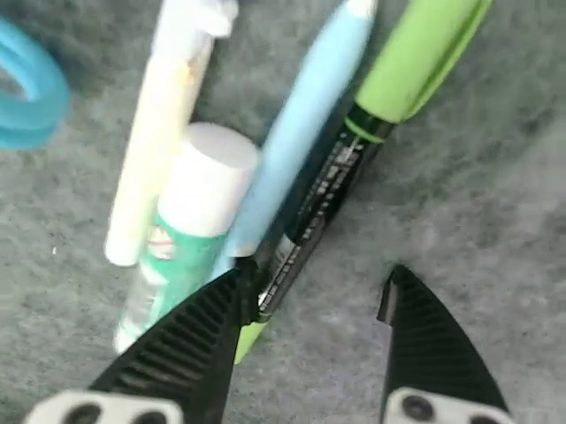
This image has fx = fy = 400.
- Looking at this photo, is point 381,291 farther from the camera than point 53,323? True or false?
- False
- Estimate, in the real 3D scene, the distance from point 378,73 to point 53,323.
- Approx. 14.6 centimeters
- How far off is point 355,177 from whoever took this picture?
- Approx. 10.0 centimeters
- Which is at a greater distance from the camera, point 329,48 or point 464,196?
- Point 464,196
- How far is point 378,73 from where the picture was taken?
- Approx. 8.8 centimeters
- Tell me the distance between point 355,177 and point 217,318.
- Approx. 5.0 centimeters
- What's the distance from my viewpoint to point 217,318?
- Approx. 10.1 centimeters
